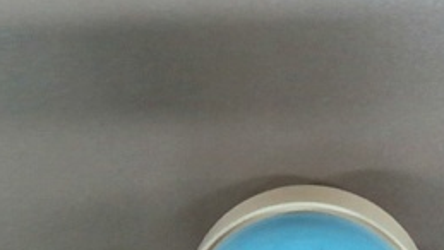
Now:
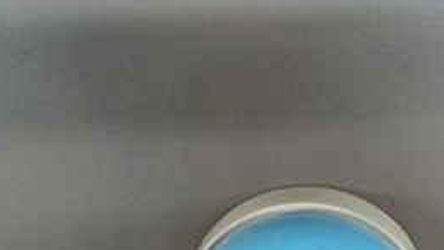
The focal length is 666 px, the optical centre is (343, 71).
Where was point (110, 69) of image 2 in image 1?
[123, 55]
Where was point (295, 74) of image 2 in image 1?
[290, 62]
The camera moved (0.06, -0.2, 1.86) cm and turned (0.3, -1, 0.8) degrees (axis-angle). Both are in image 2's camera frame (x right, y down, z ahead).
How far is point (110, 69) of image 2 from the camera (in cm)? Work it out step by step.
Match in image 1: (123, 55)
Lens distortion: small
Without the rotation = (123, 55) rotated by (-0.3, 1, -0.8) degrees = (136, 62)
Shift in x = 136 − 110 = 26 px
Pixels from centre = 136 − 343 = -207 px
Depth = (focal length × move right − pixels from centre × move ahead) / shift = (666 × 0.06 − (-207) × 1.86) / 26 = (39.96 − (-385.02)) / 26 = 424.98 / 26 = 16.3 cm
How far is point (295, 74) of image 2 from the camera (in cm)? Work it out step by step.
Match in image 1: (290, 62)
Lens distortion: small
Without the rotation = (290, 62) rotated by (-0.3, 1, -0.8) degrees = (302, 66)
Shift in y = 66 − 74 = -8 px, too small to triangulate
Depth by eye ≈ 16.7 cm
